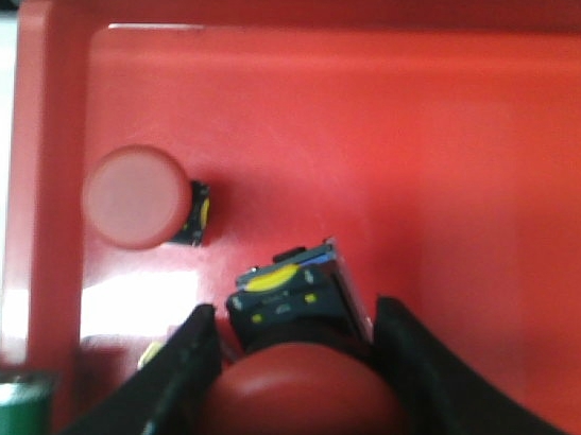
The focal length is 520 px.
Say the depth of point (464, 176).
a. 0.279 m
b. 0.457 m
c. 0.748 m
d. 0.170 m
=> a.
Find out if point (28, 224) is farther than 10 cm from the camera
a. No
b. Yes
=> b.
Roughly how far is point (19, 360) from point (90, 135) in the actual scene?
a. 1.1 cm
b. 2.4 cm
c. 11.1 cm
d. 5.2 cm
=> c.
